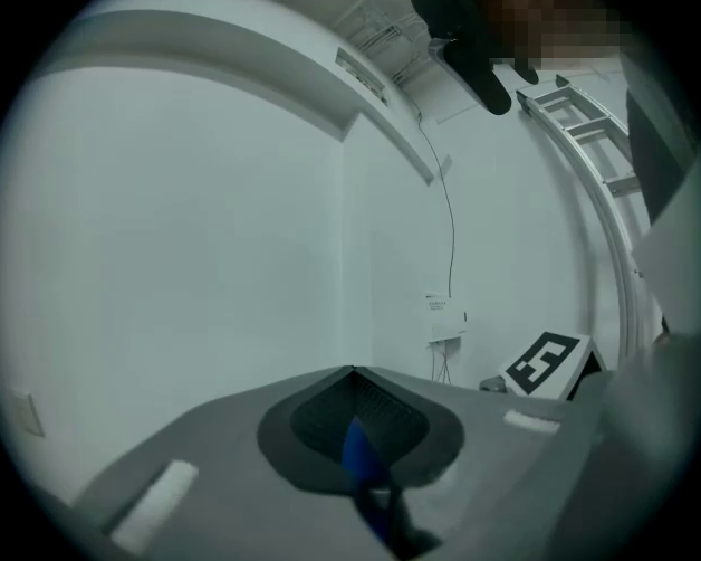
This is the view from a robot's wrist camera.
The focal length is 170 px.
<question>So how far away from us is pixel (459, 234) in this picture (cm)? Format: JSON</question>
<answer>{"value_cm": 88.2}</answer>
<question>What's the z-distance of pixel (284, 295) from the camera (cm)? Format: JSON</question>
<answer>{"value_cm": 39.3}</answer>
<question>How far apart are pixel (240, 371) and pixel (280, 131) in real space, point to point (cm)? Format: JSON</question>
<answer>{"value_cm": 69.7}</answer>
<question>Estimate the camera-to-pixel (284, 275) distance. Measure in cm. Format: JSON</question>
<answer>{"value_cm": 39.9}</answer>
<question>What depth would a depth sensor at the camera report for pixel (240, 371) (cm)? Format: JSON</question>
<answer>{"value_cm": 29.7}</answer>
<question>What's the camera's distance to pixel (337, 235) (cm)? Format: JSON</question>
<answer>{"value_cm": 53.4}</answer>
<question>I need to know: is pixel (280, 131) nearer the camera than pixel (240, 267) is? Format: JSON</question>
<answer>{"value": false}</answer>
